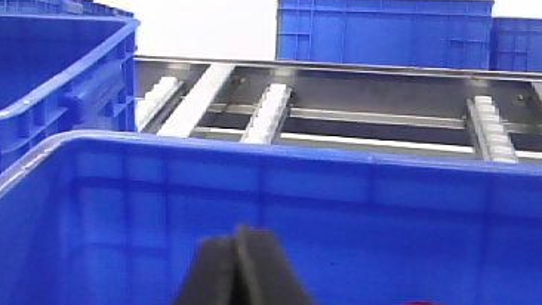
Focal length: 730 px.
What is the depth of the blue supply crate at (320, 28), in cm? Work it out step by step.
Physical span ≈ 43.8 cm
Opposite edges: (277, 26), (488, 35)
Span in pixels = √((488 - 277)² + (35 - 26)²) = 211 px
Distance = focal length × physical span / span in pixels = 730 × 43.8 / 211 = 151.5 cm
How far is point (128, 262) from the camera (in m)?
0.512
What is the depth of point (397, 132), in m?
1.106
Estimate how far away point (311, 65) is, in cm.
116.7
